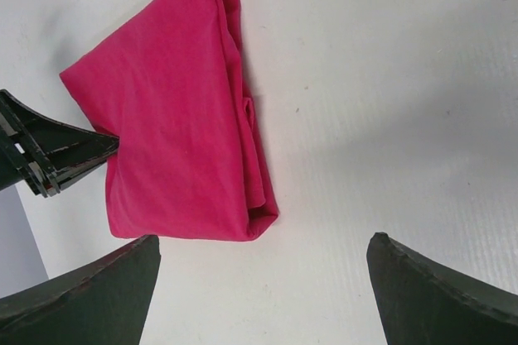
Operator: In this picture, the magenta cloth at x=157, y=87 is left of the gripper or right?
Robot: Left.
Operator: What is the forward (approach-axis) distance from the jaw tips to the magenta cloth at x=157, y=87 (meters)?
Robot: About 0.198 m.
